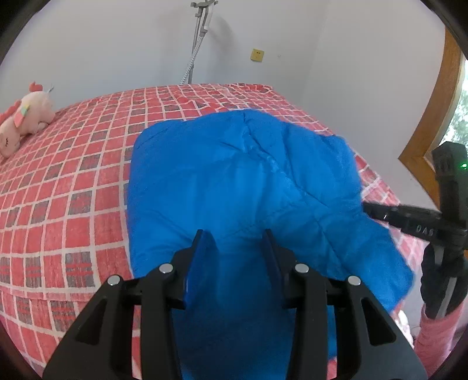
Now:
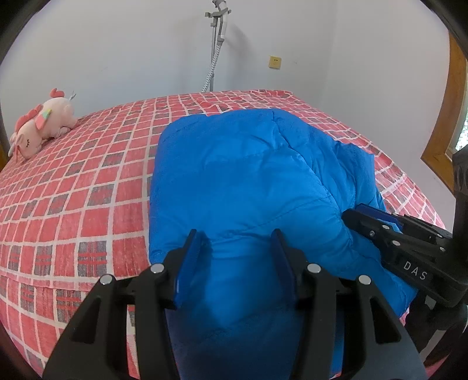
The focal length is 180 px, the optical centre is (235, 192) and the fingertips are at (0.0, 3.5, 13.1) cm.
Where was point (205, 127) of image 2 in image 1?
[178, 132]
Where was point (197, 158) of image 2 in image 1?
[171, 163]
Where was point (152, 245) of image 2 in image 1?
[135, 254]
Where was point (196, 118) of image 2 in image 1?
[170, 123]
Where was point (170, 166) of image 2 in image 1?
[145, 172]
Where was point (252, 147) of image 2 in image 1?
[223, 152]
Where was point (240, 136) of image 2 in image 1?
[211, 141]
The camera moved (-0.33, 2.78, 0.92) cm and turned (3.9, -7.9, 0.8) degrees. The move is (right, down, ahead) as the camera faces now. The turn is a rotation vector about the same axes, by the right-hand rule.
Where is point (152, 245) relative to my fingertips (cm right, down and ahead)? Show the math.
Same point in image 1: (135, 254)
Lens distortion: too large to triangulate
Estimated depth ~ 11.5 cm
Right of the camera ~ -5.9 cm
Down from the camera ~ 3.8 cm
Offset = (right, down, depth) - fingertips = (-5.9, 3.8, 11.5) - (0.0, 3.5, 13.1) = (-5.9, 0.3, -1.6) cm
If I closed now, would that point be between the fingertips? no
